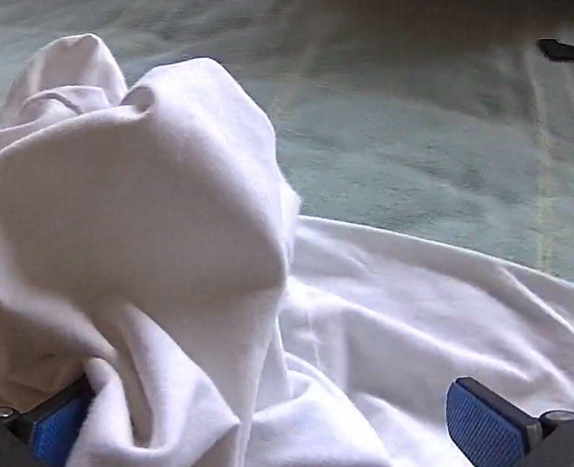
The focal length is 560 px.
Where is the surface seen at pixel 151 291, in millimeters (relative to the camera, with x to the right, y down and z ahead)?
(-29, 12, 121)

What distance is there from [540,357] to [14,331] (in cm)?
19.8

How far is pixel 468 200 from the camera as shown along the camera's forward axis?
10.96 inches

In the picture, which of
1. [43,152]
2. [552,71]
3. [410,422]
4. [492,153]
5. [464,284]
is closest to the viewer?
[43,152]

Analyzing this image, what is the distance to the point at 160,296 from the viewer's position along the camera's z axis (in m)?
0.12

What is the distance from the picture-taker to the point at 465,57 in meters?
0.38

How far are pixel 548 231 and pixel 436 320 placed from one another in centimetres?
8.9

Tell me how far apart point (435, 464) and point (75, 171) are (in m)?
0.14

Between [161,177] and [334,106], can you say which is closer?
[161,177]

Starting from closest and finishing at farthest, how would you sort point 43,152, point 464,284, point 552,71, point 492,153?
1. point 43,152
2. point 464,284
3. point 492,153
4. point 552,71

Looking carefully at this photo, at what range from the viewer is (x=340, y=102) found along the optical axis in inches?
12.96

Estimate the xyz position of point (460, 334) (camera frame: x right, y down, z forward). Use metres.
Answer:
(0.071, 0.041, 0.223)

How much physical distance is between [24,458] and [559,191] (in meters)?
0.29

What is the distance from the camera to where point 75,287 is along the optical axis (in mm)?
114

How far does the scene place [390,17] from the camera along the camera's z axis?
16.22 inches

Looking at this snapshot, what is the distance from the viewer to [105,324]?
0.12 m

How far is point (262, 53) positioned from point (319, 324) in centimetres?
22.3

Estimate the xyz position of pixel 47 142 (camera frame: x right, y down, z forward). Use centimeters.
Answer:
(-4.9, -1.9, 10.9)

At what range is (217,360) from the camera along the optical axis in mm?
123

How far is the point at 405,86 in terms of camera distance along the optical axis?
1.129 ft

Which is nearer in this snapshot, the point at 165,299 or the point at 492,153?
the point at 165,299

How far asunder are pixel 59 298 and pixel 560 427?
0.10 metres

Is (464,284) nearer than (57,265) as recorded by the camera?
No
